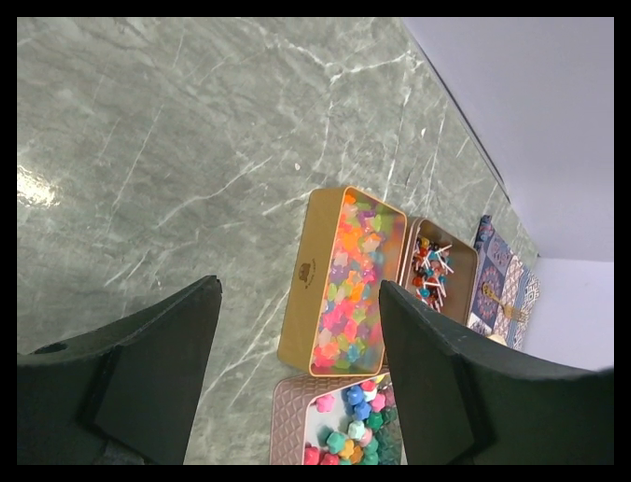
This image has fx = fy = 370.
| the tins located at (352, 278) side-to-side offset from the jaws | right: 4.9cm |
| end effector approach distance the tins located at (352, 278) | 16.0cm |
